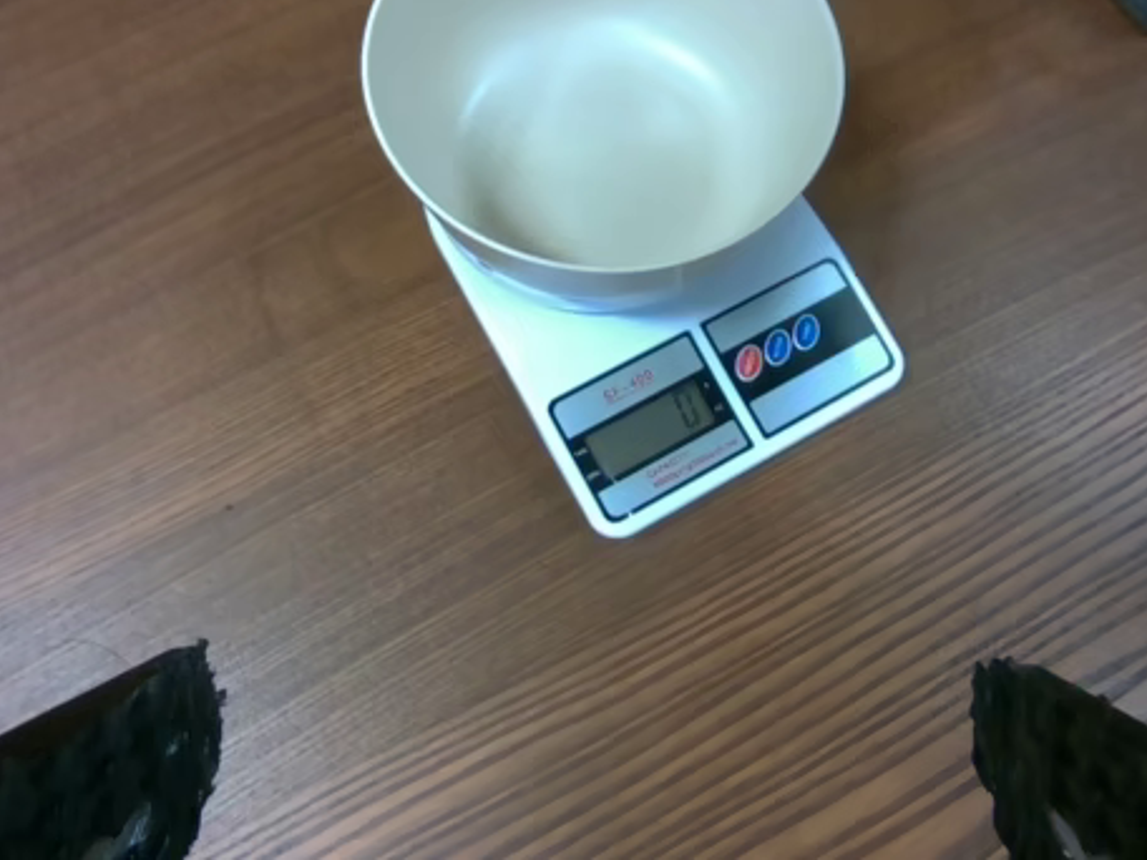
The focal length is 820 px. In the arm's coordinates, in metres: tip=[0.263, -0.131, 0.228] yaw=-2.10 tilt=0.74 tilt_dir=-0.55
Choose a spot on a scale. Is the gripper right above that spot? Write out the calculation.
Scale: at (677, 391)
Spot straight below the gripper: (600, 666)
Gap right in the picture ≈ 0.029 m
Gap up in the picture ≈ 0.109 m
Picture right, in the arm's axes = (cos(yaw), sin(yaw)) = (cos(-2.10), sin(-2.10)) = (-0.505, -0.863)
Picture up, in the arm's axes = (-sin(yaw), cos(yaw)) = (0.863, -0.505)
Move = gap right * picture right + gap up * picture up = 0.029 * (-0.505, -0.863) + 0.109 * (0.863, -0.505) = (0.079, -0.080) m
Target = tip + move = (0.263, -0.131) + (0.079, -0.080) = (0.342, -0.211) m
Length of the move = sqrt(0.079^2 + (-0.080)^2) = 0.112 m
Lined up (within 0.02 m)? 0.112 >= 0.02, so no
